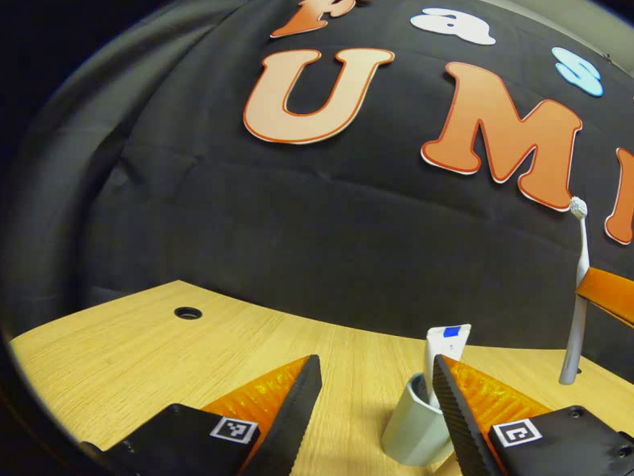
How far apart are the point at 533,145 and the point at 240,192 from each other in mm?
249

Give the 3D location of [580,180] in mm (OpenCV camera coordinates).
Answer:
(234, -73, 140)

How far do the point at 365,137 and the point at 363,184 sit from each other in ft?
0.137

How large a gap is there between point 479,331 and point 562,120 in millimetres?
250

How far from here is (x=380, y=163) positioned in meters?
0.180

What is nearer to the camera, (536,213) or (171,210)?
(536,213)

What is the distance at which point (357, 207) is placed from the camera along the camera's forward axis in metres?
0.188

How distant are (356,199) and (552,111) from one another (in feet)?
0.699

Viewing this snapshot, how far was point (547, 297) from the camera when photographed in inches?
6.53

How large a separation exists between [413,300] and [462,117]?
174 mm

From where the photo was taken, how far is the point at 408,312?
19.4 centimetres

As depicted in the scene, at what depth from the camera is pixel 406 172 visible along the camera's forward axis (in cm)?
17.7

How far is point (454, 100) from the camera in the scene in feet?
0.519

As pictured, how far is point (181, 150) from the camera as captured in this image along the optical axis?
0.219 metres

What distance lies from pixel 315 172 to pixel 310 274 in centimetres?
9.0

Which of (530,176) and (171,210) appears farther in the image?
(171,210)

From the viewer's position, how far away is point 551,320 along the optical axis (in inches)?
6.61

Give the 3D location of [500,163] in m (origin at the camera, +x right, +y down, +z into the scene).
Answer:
(0.138, -0.071, 0.158)

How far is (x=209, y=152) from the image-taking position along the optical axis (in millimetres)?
210

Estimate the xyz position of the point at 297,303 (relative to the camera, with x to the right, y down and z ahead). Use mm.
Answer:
(-18, 62, 210)
